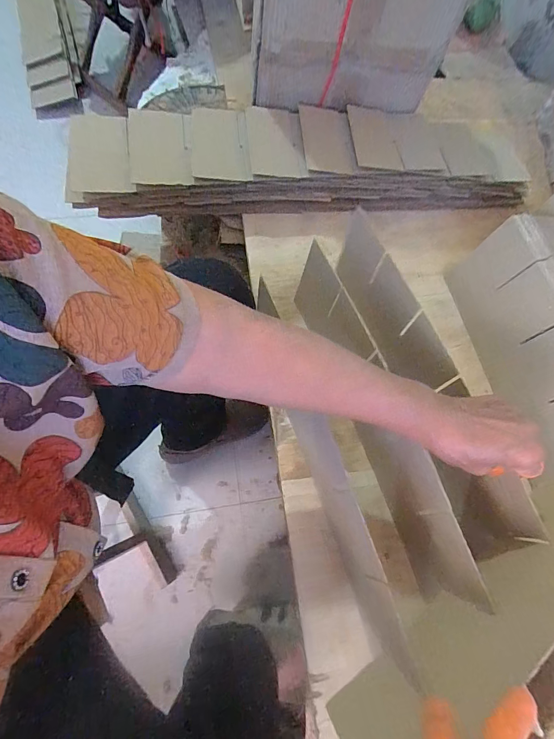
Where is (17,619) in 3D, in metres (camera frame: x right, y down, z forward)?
(-0.160, 0.154, 0.227)

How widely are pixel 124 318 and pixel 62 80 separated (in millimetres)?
1139

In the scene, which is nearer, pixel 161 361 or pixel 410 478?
pixel 161 361

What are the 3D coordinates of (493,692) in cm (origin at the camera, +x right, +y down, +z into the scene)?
(14.3, 21.3, 24.2)

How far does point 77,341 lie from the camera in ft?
0.661

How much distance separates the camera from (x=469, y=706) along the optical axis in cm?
24.6

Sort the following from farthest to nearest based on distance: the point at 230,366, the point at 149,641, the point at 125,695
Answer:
1. the point at 149,641
2. the point at 125,695
3. the point at 230,366

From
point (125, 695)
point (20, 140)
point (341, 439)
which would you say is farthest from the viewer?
point (20, 140)

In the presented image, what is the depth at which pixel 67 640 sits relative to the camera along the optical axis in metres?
0.347

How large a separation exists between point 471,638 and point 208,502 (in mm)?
545

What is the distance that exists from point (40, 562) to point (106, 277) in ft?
0.648

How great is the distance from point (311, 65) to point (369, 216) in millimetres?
236

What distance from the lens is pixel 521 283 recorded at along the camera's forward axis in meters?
0.482

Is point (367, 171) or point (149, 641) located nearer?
point (367, 171)

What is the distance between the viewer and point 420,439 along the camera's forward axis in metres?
0.321

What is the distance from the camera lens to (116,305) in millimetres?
208

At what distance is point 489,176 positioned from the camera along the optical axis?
1.913 feet

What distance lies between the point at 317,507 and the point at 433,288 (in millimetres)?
383

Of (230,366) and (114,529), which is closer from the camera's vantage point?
(230,366)

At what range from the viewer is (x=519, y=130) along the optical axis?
2.345 ft

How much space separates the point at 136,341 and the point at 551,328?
18.82 inches

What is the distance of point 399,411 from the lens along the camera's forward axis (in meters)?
0.309

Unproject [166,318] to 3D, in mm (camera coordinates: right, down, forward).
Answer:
(-70, -33, 234)
